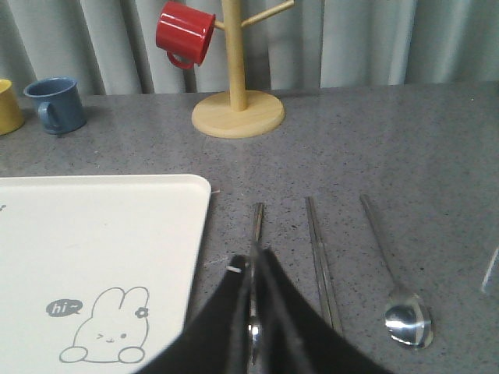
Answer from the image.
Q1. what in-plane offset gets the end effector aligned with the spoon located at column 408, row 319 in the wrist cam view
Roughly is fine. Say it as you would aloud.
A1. right: five inches; down: six inches

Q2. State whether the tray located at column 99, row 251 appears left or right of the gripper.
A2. left

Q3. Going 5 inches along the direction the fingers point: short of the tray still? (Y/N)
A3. Y

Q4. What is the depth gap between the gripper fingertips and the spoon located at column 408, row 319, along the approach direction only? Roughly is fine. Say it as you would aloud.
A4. six inches

